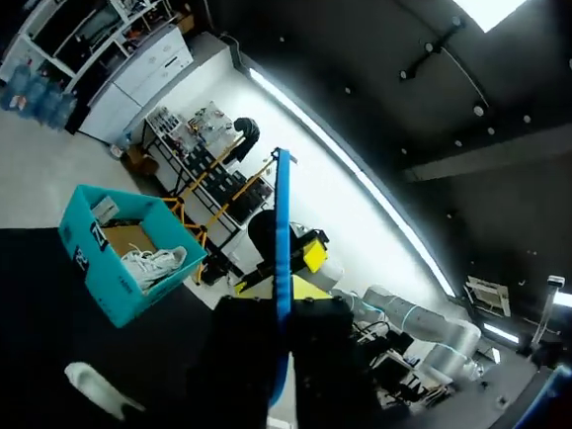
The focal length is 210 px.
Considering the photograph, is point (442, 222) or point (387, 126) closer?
point (387, 126)

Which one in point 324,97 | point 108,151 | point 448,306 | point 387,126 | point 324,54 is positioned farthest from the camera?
point 448,306

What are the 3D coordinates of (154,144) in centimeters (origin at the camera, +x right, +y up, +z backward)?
(-233.1, 120.4, -300.4)

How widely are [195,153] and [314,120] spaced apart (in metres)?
1.815

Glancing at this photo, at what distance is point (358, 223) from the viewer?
3.389 metres

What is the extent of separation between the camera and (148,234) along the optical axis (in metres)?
0.669

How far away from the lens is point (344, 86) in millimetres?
2815

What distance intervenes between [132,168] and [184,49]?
1.893m

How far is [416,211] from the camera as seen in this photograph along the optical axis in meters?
3.183

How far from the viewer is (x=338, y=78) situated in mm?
2744

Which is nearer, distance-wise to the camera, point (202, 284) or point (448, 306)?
point (202, 284)

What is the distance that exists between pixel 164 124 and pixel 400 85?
361.5 centimetres

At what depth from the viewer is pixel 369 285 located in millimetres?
3428

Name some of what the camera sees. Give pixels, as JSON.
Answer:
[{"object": "blue insole", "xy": [281, 227]}]

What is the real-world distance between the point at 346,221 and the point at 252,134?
2034mm

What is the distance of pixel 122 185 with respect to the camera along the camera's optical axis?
79.34 inches

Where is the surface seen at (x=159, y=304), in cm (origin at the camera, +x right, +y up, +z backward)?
(-35.8, -26.4, -47.4)

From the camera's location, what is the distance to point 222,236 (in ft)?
10.435
